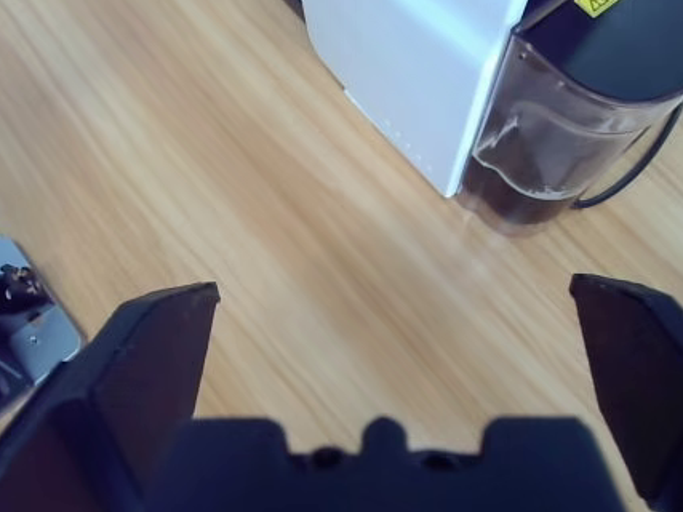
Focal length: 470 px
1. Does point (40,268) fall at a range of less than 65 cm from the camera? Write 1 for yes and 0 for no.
1
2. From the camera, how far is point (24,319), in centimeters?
Roughly 34.6 cm from the viewpoint.
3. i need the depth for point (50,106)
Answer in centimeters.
Approximately 41.7 cm.
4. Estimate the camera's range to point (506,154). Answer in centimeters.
27.4 cm, roughly.
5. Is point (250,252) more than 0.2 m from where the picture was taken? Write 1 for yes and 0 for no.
1
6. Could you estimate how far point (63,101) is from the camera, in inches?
About 16.4 in from the camera.
